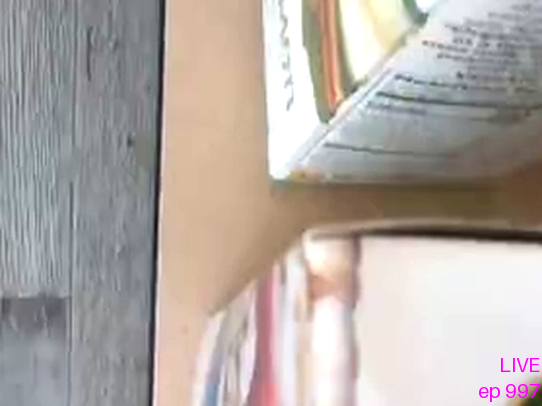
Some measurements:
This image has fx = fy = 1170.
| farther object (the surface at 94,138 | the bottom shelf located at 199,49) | The surface at 94,138 |
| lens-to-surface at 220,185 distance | 32 cm |
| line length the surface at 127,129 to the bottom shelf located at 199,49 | 8 cm |
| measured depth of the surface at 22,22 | 40 cm |
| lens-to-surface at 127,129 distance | 40 cm |
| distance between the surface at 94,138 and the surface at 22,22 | 5 cm |
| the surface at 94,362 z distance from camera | 38 cm |
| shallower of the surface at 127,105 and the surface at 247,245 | The surface at 247,245 |
